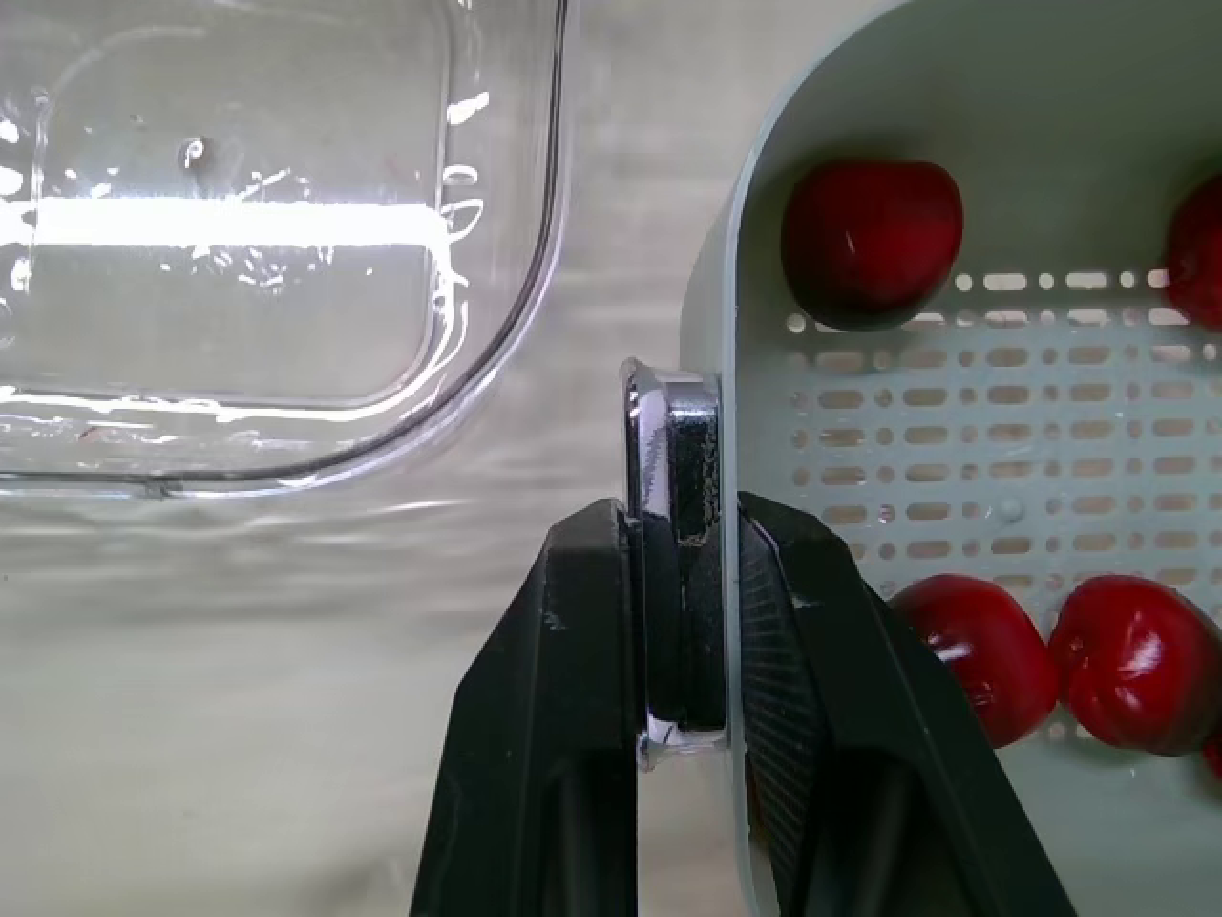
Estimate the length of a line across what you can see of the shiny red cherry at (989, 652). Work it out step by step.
Physical size ~ 2.9 cm
Edges: (935, 577), (1040, 722)
Size in pixels = sqrt((1040 - 935)**2 + (722 - 577)**2) = 179 px
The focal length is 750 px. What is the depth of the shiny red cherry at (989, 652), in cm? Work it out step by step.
Distance = focal length * physical size / size in pixels = 750 * 2.9 / 179 = 12.2 cm
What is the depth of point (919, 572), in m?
0.15
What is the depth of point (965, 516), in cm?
14.6
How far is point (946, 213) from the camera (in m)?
0.12
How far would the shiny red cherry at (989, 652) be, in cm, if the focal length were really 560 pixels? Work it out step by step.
Distance = focal length * physical size / size in pixels = 560 * 2.9 / 179 = 9.1 cm
